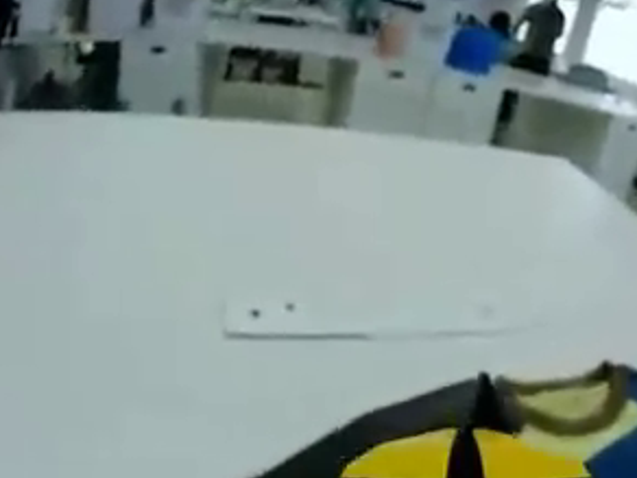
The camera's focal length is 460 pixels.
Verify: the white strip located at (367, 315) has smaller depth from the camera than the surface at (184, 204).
Yes.
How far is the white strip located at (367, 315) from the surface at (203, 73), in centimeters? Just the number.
216.8
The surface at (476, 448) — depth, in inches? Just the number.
3.6
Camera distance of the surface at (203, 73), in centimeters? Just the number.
227.0
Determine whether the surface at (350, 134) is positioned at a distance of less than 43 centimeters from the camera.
No.
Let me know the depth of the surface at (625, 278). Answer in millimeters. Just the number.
525
